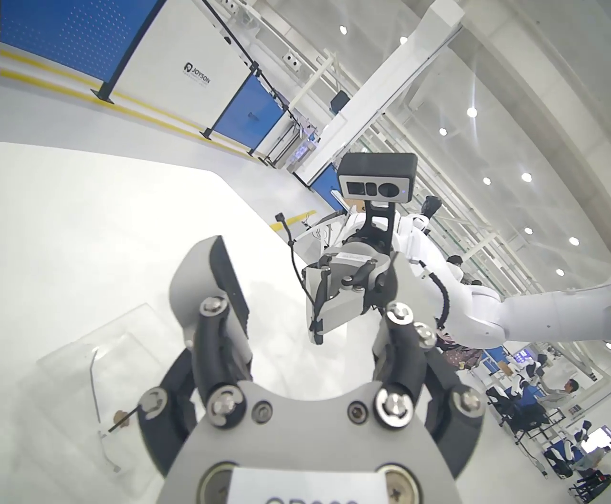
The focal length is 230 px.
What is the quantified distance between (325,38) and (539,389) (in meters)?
7.494

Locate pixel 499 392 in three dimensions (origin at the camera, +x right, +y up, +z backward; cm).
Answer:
(326.1, -243.9, -368.9)

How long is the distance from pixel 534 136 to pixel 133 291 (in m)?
5.160

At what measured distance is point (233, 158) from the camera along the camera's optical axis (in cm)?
327.8

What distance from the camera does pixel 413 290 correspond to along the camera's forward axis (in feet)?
0.339

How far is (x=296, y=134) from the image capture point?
169.55 inches

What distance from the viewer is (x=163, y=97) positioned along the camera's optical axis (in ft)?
6.976

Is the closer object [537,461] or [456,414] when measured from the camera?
[456,414]

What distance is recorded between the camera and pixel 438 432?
0.062 m

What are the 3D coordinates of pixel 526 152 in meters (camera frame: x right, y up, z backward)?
(3.552, 1.645, -3.504)

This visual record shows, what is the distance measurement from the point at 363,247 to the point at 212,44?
9.254 ft

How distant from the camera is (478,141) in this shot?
3984mm

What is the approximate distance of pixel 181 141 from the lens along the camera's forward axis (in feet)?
7.577

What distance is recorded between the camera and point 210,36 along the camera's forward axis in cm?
195.2

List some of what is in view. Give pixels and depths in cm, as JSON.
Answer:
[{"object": "tray", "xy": [70, 353], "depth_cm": 17.4}]

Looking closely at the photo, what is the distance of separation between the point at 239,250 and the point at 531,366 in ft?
18.586

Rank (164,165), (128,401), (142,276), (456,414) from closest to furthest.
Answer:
(456,414) → (128,401) → (142,276) → (164,165)

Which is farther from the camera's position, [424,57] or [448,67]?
[448,67]
